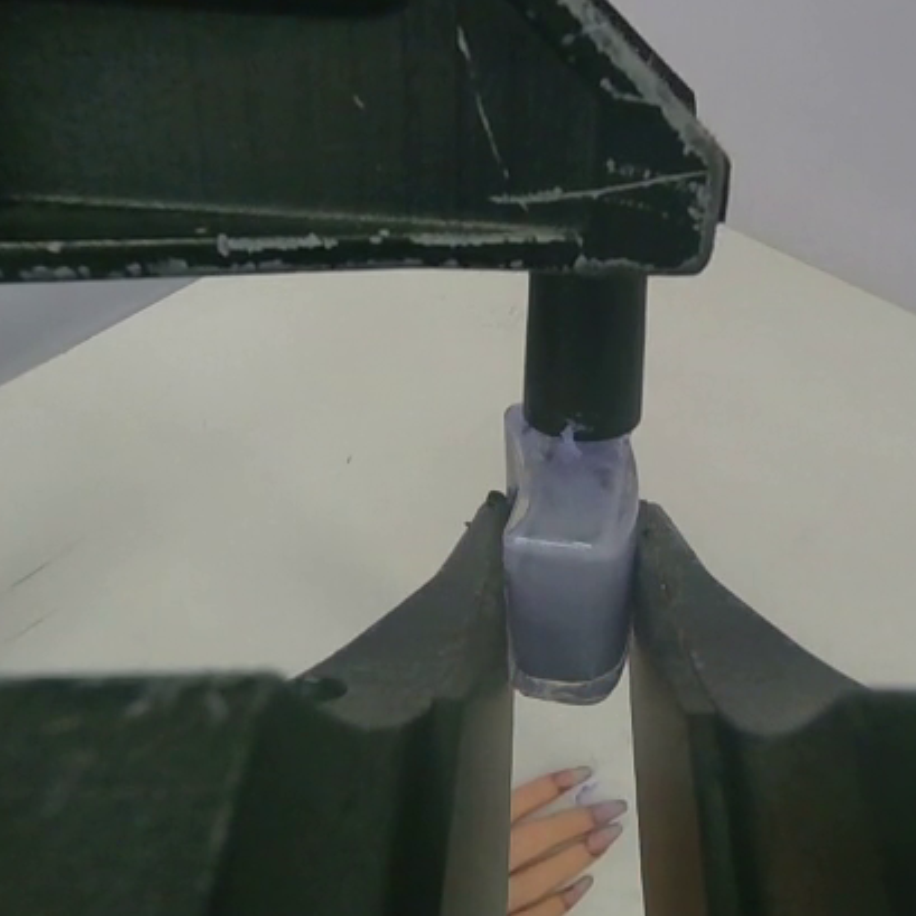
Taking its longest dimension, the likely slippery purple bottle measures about 3.8 cm.
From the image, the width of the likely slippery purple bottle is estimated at 1.7 cm.
